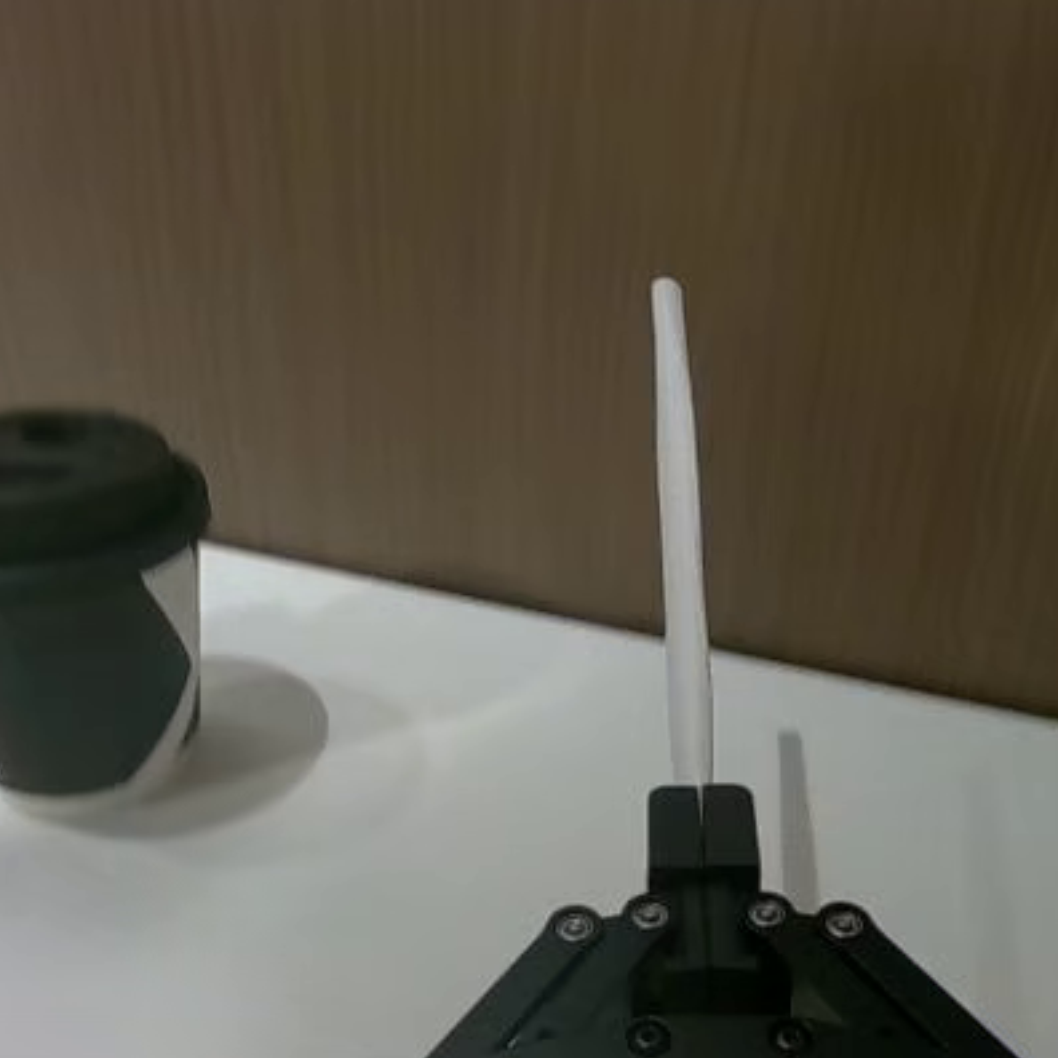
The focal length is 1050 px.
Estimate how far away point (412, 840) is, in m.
0.325
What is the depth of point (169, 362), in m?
0.433
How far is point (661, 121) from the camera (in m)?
0.337
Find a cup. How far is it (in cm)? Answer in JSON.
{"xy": [30, 535], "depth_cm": 26.7}
